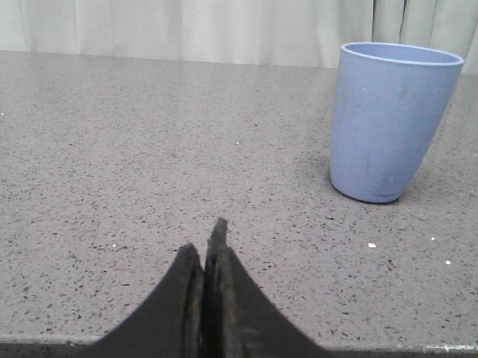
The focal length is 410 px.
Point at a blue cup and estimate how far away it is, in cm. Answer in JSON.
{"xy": [395, 87], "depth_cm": 25.9}
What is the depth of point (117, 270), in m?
0.23
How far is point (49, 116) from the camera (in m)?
0.45
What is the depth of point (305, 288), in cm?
22.2
